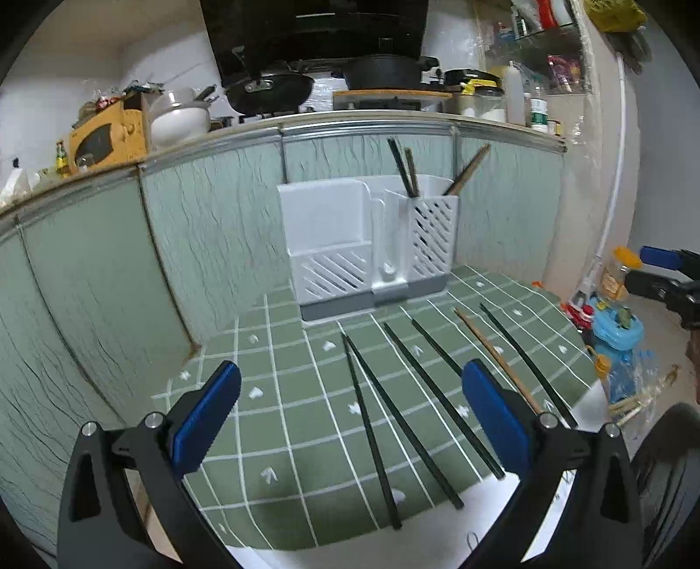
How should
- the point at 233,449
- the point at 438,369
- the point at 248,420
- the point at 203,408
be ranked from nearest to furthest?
the point at 203,408 → the point at 233,449 → the point at 248,420 → the point at 438,369

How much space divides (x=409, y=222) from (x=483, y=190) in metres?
0.48

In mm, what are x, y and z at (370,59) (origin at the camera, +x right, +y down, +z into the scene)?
(70, -766, 650)

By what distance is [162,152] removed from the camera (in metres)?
0.54

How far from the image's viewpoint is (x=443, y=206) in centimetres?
34.0

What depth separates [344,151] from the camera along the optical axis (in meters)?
0.61

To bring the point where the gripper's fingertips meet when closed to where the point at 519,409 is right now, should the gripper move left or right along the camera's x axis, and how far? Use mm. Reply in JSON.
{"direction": "right", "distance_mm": 55}

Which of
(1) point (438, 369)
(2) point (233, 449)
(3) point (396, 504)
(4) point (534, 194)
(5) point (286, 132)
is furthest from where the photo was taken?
(4) point (534, 194)

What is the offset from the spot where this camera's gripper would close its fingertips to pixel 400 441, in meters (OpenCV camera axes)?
(0.047, 0.104, 0.085)

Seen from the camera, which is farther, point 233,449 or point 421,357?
point 421,357

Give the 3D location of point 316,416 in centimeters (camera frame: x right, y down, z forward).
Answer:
(-3.2, 12.4, 24.5)

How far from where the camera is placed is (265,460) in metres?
0.20

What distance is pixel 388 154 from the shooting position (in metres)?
0.62

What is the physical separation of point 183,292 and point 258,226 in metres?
0.36

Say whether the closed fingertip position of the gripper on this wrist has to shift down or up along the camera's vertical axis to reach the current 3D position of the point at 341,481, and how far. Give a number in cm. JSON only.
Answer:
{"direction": "down", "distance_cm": 12.5}

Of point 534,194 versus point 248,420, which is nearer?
point 248,420

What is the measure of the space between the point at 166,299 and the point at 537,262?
4.217 ft

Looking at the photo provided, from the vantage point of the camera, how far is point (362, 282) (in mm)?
360

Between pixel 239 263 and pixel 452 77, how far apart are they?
1079mm

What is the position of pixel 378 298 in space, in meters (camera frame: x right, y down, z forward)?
(0.040, 0.011, 0.376)

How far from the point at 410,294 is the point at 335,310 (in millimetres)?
116

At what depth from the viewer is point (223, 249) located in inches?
27.75

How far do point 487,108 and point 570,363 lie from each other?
74.4 centimetres

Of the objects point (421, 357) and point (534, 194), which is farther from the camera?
point (534, 194)

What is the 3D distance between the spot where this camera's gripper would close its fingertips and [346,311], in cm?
24.6

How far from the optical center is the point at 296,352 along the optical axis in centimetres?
32.6

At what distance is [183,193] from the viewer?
60.8cm
